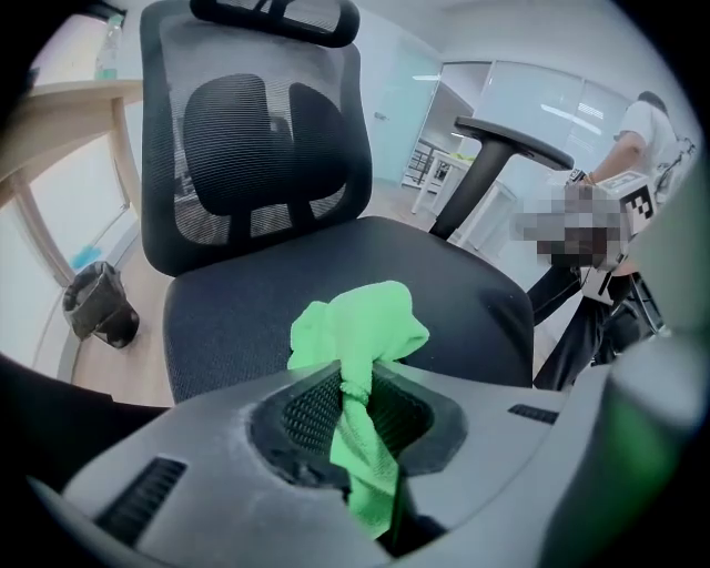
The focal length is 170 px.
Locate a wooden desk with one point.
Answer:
(68, 112)

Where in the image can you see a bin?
[101,306]

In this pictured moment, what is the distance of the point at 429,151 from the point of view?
2465 millimetres

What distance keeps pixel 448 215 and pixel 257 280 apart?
0.399 m

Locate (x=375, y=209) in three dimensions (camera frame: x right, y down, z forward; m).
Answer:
(0.245, -0.757, 1.628)

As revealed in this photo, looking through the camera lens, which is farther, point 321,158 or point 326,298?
point 321,158

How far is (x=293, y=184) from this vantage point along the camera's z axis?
0.294 m

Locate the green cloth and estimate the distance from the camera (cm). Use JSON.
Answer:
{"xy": [357, 333], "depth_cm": 10.9}

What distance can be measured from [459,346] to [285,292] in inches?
8.80

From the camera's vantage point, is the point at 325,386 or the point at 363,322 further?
the point at 363,322

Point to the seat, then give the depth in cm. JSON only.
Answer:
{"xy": [444, 276], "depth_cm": 26.1}

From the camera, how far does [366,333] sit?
109mm

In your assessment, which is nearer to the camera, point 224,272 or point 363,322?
point 363,322

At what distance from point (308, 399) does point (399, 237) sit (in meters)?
0.330

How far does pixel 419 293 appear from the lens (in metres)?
0.229

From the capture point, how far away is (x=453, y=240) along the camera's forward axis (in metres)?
1.553

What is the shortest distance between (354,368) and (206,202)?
30.4 cm

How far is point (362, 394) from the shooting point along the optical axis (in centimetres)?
9.4

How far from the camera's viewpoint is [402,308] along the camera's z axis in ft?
0.401

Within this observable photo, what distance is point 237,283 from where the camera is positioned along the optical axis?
195mm

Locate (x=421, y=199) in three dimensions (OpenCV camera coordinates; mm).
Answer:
(804, -972, 1746)
